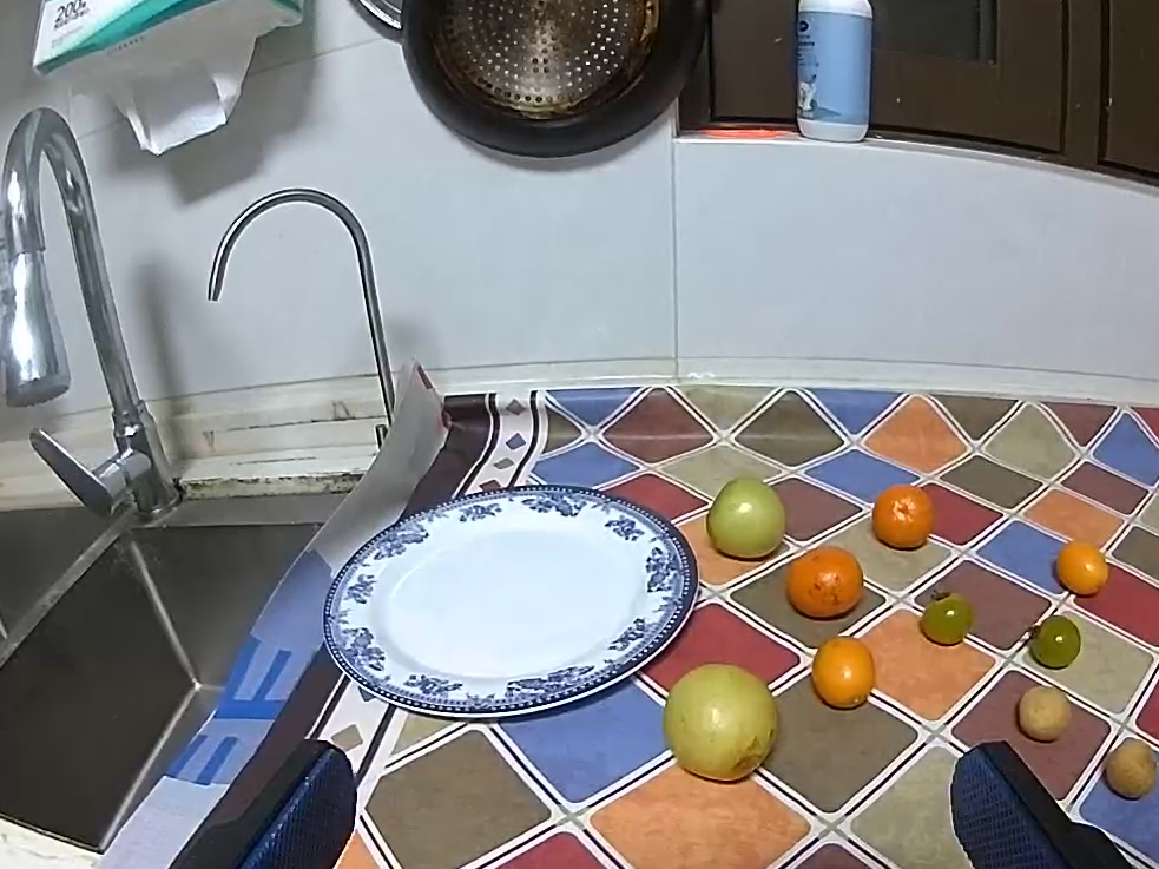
For my lab report, what is the width of the large yellow-green fruit near <723, 716>, in mm? Answer: about 47 mm
Is it the blue-and-white plate near <500, 604> or the large yellow-green fruit near <723, 716> that's farther from the camera? Answer: the blue-and-white plate
